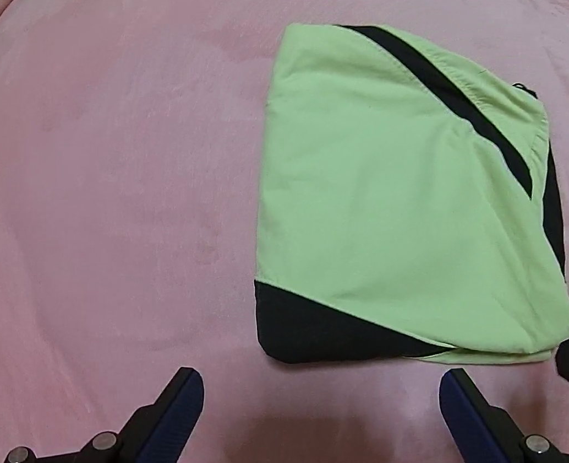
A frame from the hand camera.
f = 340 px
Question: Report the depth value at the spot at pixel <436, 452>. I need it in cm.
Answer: 25.9

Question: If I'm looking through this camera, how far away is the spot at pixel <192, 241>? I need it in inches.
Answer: 13.3

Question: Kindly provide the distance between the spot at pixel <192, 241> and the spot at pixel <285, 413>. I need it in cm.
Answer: 19.2

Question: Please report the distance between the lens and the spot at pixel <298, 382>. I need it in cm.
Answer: 29.3

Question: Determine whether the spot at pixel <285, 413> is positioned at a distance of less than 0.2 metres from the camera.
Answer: no

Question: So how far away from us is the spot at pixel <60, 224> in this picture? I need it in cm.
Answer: 36.1

